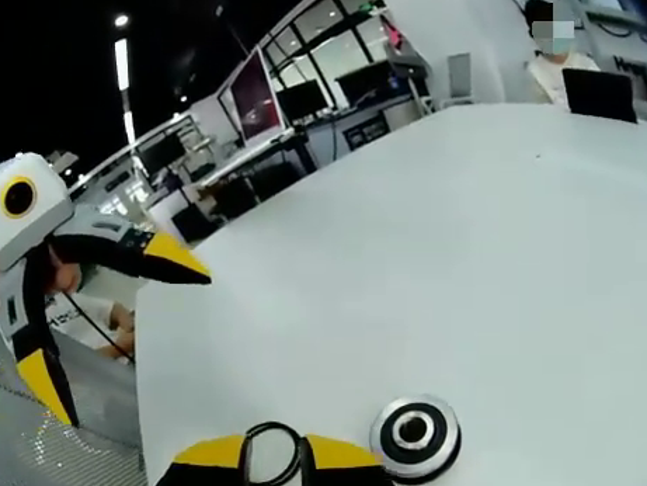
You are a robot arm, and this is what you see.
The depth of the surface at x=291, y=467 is 0.12m.
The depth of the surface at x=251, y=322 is 0.26m.
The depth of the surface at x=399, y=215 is 0.35m.
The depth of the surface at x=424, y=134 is 0.67m.
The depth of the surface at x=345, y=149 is 2.04m.
